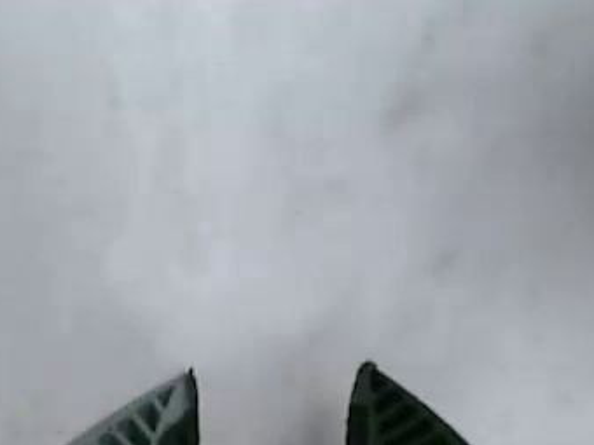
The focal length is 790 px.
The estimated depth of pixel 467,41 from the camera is 15 cm.
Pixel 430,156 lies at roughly 15 cm from the camera.
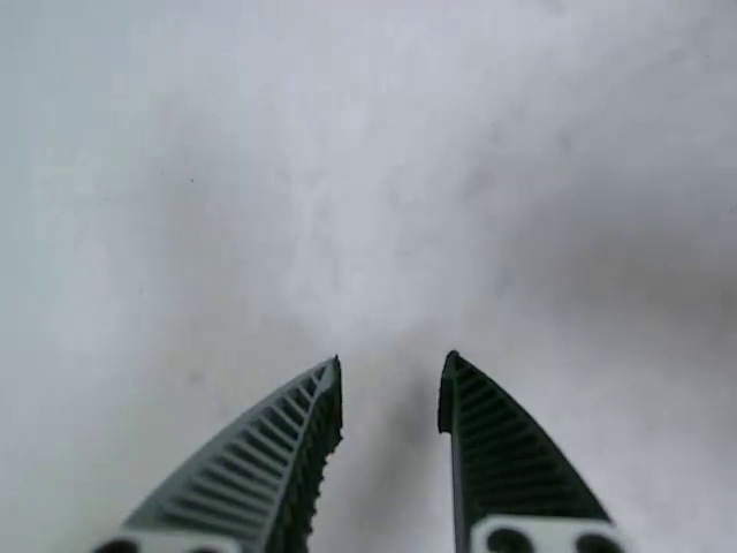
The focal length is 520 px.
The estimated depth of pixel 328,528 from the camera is 14 cm.
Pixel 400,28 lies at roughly 17 cm from the camera.
